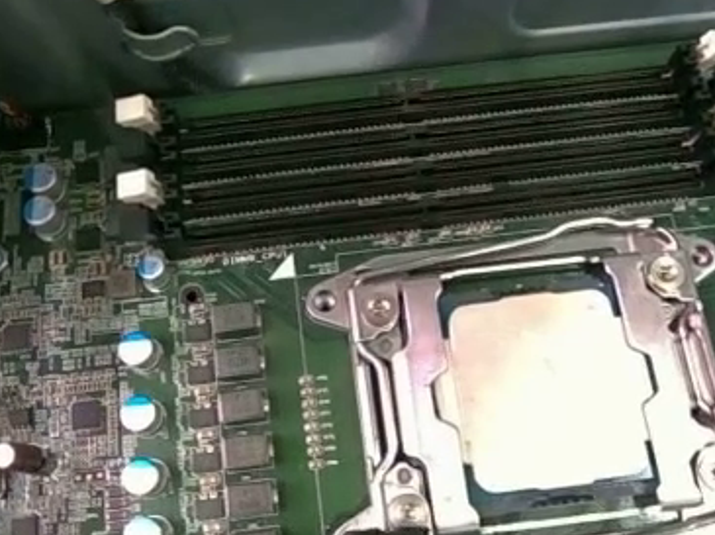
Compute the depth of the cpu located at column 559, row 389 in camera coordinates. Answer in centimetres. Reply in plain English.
From where the picture was taken, the cpu located at column 559, row 389 is about 17.6 cm away.
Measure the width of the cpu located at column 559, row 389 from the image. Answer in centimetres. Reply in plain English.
The span of the cpu located at column 559, row 389 from edge to edge is 4.9 cm.
